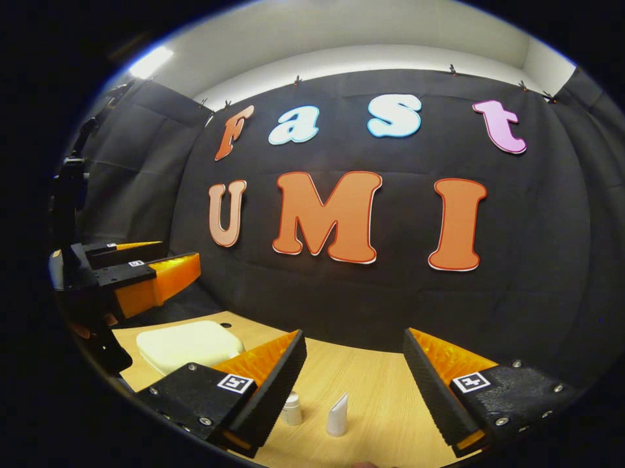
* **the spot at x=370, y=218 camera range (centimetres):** 55.7
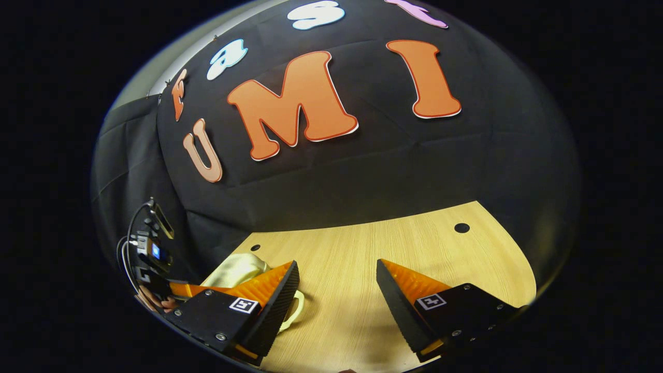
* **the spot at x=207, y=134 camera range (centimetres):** 46.3
